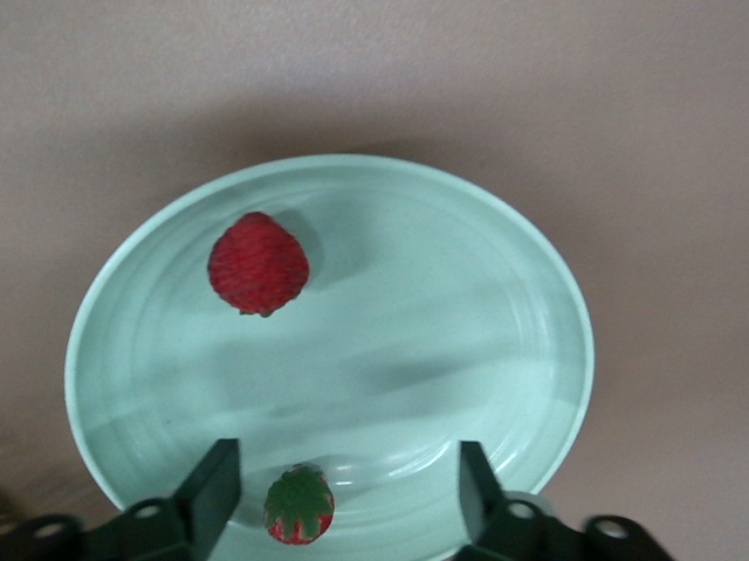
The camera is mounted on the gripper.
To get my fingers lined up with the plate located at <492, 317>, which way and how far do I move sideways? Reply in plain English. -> 57 millimetres right.
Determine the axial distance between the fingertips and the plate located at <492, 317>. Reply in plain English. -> Roughly 27 millimetres ahead of the tips.
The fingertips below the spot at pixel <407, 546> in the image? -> No.
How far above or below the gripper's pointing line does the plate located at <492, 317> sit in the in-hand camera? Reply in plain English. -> Offset is 47 millimetres up.
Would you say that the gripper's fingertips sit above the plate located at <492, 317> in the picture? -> No.
